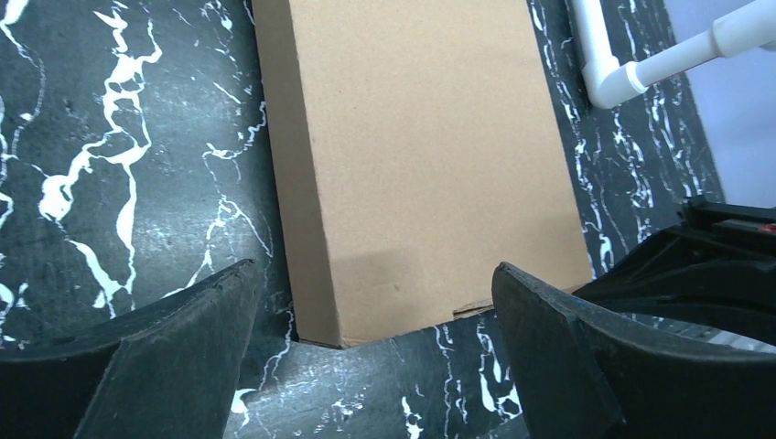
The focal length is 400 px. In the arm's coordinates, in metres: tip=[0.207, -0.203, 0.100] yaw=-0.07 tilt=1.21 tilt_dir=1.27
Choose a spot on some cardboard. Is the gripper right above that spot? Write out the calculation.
Cardboard: pixel (424, 185)
Going straight down, the gripper lands at: (347, 277)
Gap right in the image ≈ 0.041 m
Gap up in the image ≈ 0.049 m
Image right, in the arm's axes = (cos(yaw), sin(yaw)) = (cos(-0.07), sin(-0.07)) = (0.998, -0.070)
Image up, in the arm's axes = (-sin(yaw), cos(yaw)) = (0.070, 0.998)
Move = gap right × image right + gap up × image up = 0.041 × (0.998, -0.070) + 0.049 × (0.070, 0.998) = (0.044, 0.046) m
Target = tip + move = (0.207, -0.203) + (0.044, 0.046) = (0.251, -0.157) m
Length of the move = √(0.044² + 0.046²) = 0.064 m
Lined up (within 0.02 m)? 0.064 ≥ 0.02, so no
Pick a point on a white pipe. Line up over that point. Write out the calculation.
White pipe: pixel (742, 31)
Going straight down, the gripper lands at: (347, 277)
Gap right in the image ≈ 0.301 m
Gap up in the image ≈ 0.204 m
Image right, in the arm's axes = (cos(yaw), sin(yaw)) = (cos(-0.07), sin(-0.07)) = (0.998, -0.070)
Image up, in the arm's axes = (-sin(yaw), cos(yaw)) = (0.070, 0.998)
Move = gap right × image right + gap up × image up = 0.301 × (0.998, -0.070) + 0.204 × (0.070, 0.998) = (0.315, 0.183) m
Target = tip + move = (0.207, -0.203) + (0.315, 0.183) = (0.522, -0.020) m
Length of the move = √(0.315² + 0.183²) = 0.364 m
Lined up before the move (within 0.02 m)? 0.364 ≥ 0.02, so no
